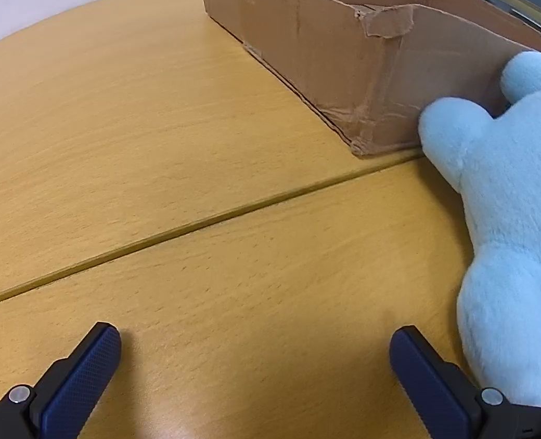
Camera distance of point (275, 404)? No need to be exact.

Approximately 10 centimeters

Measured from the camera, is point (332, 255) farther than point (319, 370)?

Yes

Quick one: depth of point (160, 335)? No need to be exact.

Approximately 11 centimeters

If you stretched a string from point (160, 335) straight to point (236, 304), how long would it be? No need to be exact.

Approximately 3 centimeters

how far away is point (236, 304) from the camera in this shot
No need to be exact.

Approximately 13 centimeters

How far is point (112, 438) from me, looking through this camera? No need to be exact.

Approximately 9 centimeters

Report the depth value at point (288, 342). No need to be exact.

Approximately 12 centimeters

